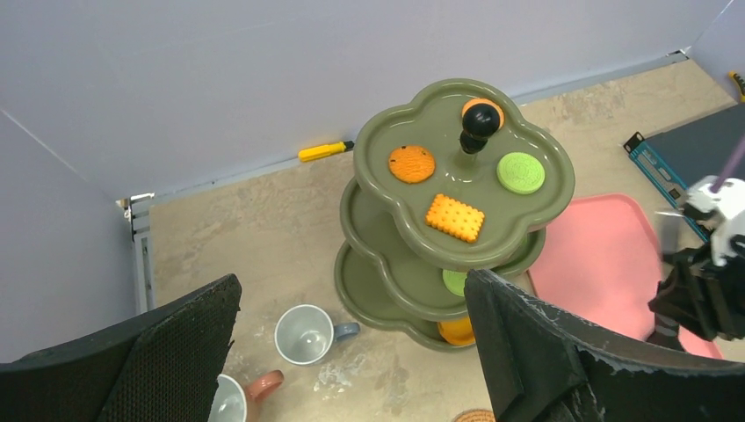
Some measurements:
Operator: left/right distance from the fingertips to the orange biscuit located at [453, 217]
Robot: 2.9 inches to the right
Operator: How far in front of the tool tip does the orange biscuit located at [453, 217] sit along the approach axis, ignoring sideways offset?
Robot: 5.4 inches
